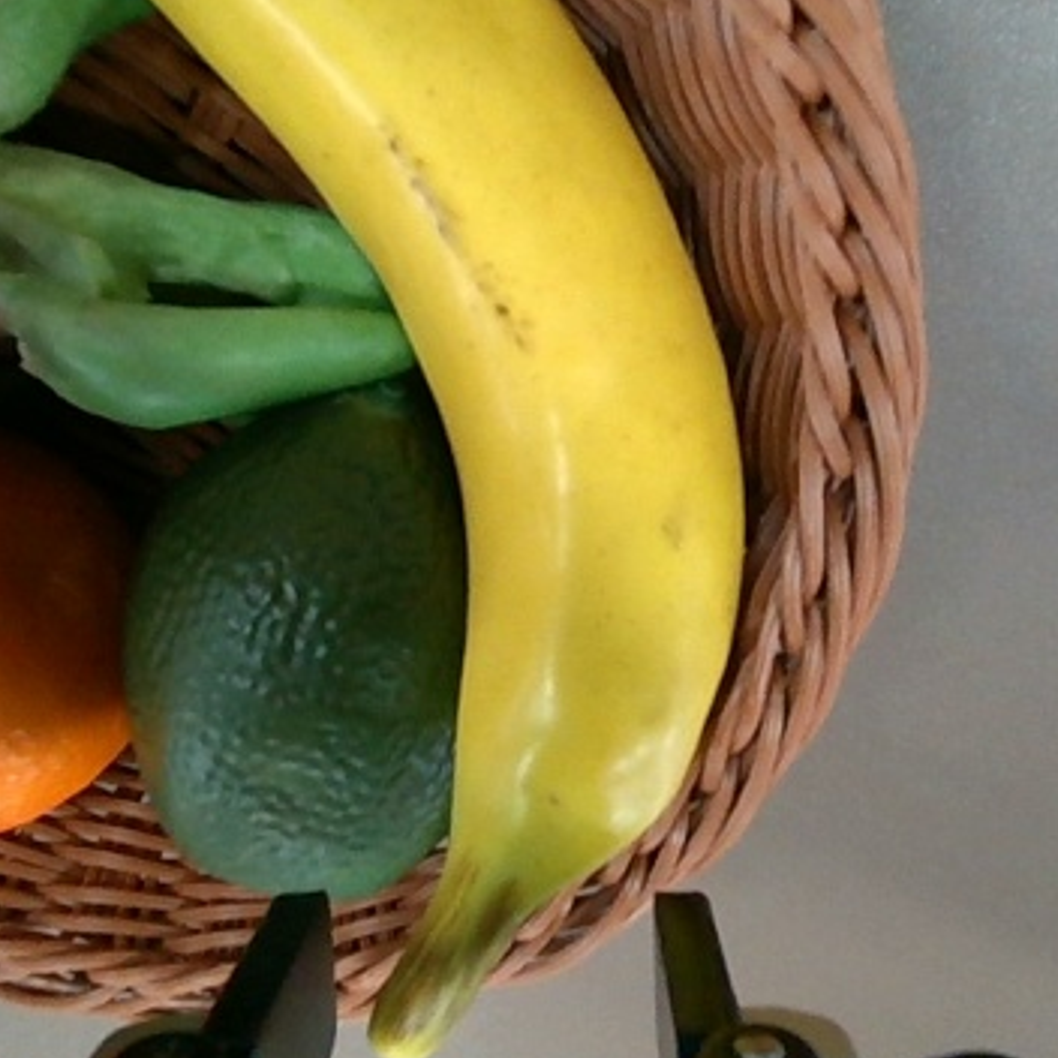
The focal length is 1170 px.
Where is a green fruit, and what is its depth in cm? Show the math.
Location: (296, 629)
Edges: (127, 637), (461, 637)
Apparent span = 461 - 127 = 334 px
Real span ≈ 5.0 cm
Distance from the camera = focal length × real span / apparent span = 1170 × 5.0 / 334 = 17.5 cm
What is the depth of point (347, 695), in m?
0.163
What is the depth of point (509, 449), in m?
0.152
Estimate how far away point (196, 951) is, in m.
0.212
